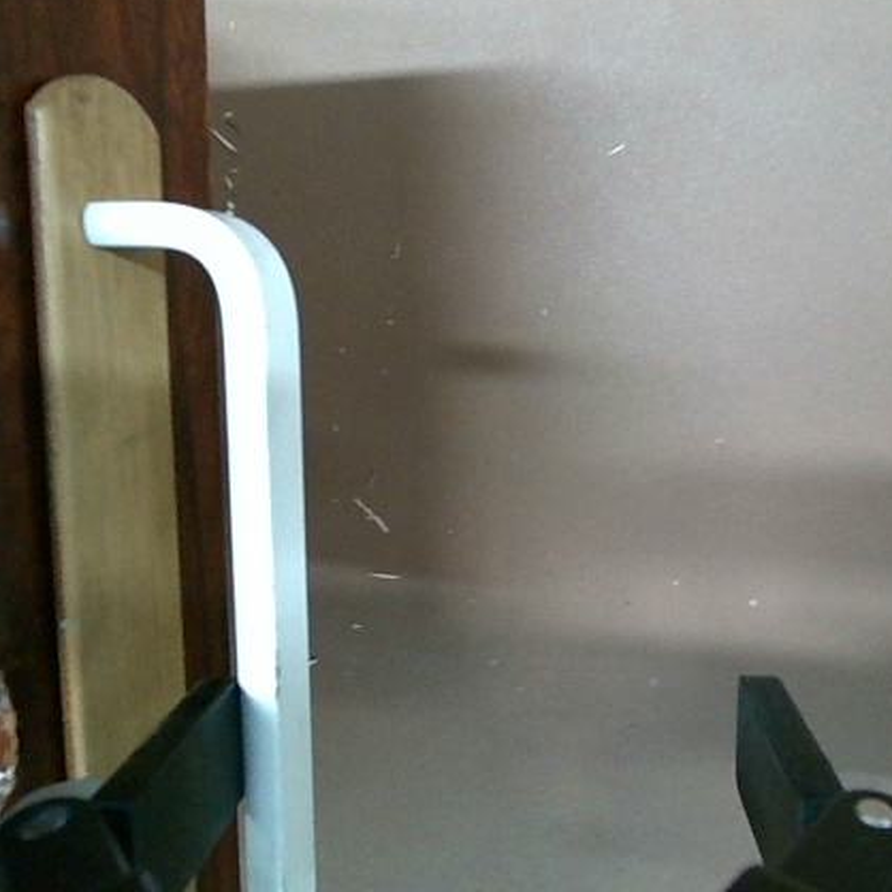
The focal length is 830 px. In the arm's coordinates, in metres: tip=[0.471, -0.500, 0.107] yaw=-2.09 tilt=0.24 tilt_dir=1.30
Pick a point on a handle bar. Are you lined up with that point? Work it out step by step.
Handle bar: pixel (269, 511)
Spot straight below the gripper: (602, 523)
Gap right in the image ~ -0.026 m
Gap up in the image ~ 0.047 m
Image right, in the arm's axes = (cos(yaw), sin(yaw)) = (cos(-2.09), sin(-2.09)) = (-0.496, -0.868)
Image up, in the arm's axes = (-sin(yaw), cos(yaw)) = (0.868, -0.496)
Move = gap right * image right + gap up * image up = -0.026 * (-0.496, -0.868) + 0.047 * (0.868, -0.496) = (0.054, -0.001) m
Target = tip + move = (0.471, -0.500) + (0.054, -0.001) = (0.525, -0.501) m
Distance to move = sqrt(0.054**2 + (-0.001)**2) = 0.054 m
Lined up (within 0.02 m)? 0.054 >= 0.02, so no
